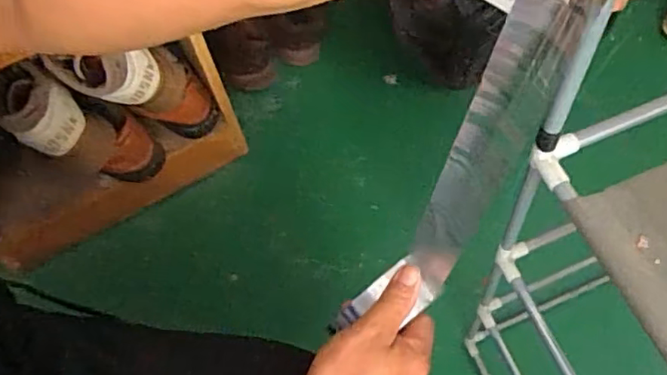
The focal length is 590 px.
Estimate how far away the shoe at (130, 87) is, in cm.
77.9
